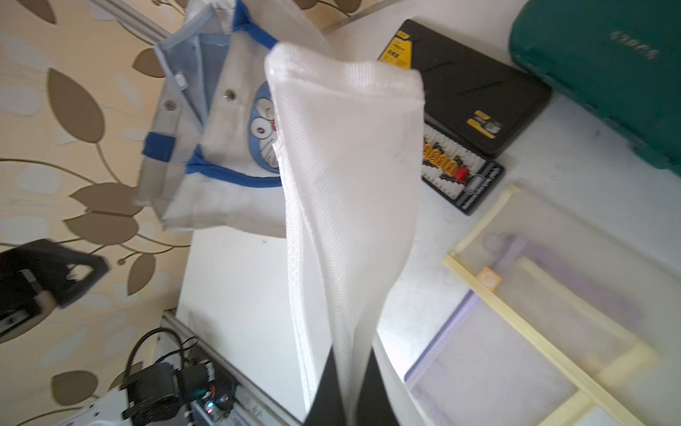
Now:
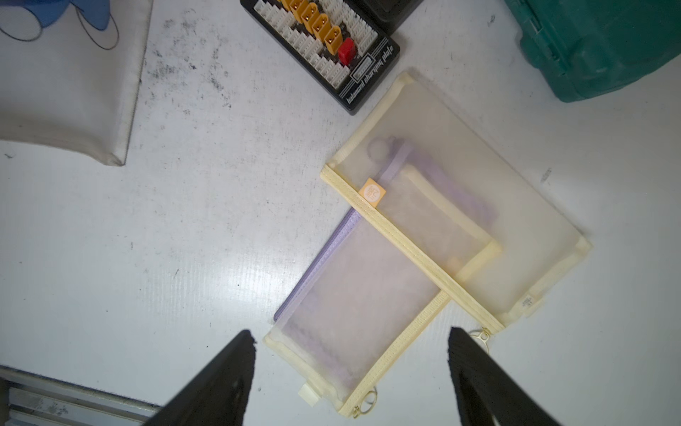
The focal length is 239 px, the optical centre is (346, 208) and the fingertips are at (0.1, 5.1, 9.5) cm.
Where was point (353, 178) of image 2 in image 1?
[471, 265]
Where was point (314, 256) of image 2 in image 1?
[438, 329]
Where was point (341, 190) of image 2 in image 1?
[460, 275]
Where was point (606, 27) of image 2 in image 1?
out of view
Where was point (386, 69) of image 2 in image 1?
[494, 183]
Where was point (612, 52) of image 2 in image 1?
out of view
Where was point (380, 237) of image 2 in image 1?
[501, 320]
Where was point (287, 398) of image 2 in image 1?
out of view
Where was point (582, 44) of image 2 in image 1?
out of view
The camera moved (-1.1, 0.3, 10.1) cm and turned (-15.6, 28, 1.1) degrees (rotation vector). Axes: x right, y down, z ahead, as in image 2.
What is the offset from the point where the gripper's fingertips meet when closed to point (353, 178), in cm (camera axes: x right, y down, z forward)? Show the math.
Same point in image 1: (471, 265)
Lens distortion: small, but non-square pixels can throw off triangulation
Depth ~ 24.0 cm
Right of the camera = (x - centre x) * depth / focal length = (353 - 346) * 24.0 / 239 = 0.7 cm
Down from the camera = (y - centre y) * depth / focal length = (178 - 208) * 24.0 / 239 = -3.0 cm
Offset = (right, down, depth) - fingertips = (0.7, -3.0, 24.0) - (0.1, 5.1, 9.5) = (0.6, -8.1, 14.5) cm
Between the fingers? no
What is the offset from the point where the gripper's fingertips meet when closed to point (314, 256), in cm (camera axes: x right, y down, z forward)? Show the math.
Same point in image 1: (438, 329)
Lens distortion: small
Corrected for the turn = (438, 329) rotated by (15.6, -28, -1.1) degrees = (315, 250)
Parallax in y = 250 - 256 = -6 px, too small to triangulate
Depth ~ 25.4 cm
Right of the camera ~ -3.4 cm
Down from the camera ~ 4.7 cm
Offset = (right, down, depth) - fingertips = (-3.4, 4.7, 25.4) - (0.1, 5.1, 9.5) = (-3.5, -0.4, 15.9) cm
Between the fingers? no
